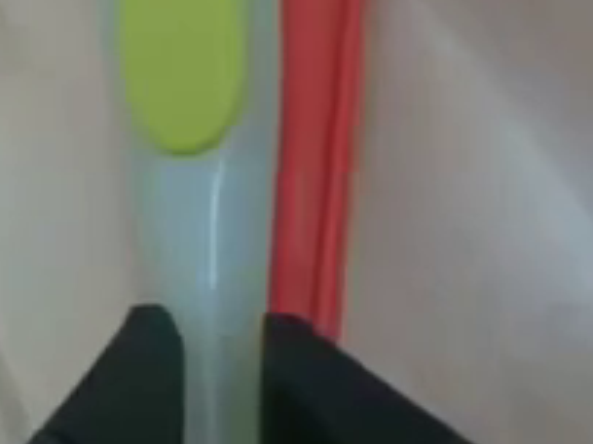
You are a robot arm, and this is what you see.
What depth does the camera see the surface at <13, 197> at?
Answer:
15.1 cm.
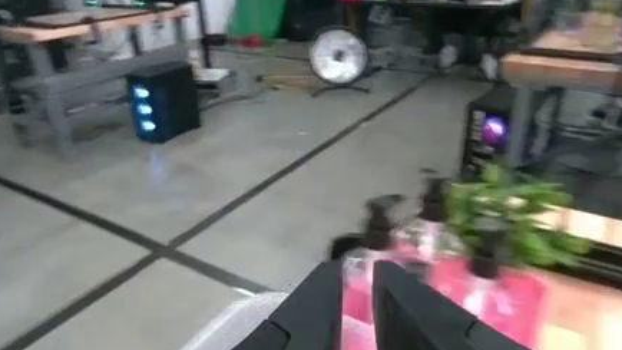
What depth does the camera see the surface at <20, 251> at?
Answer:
226.2 cm.
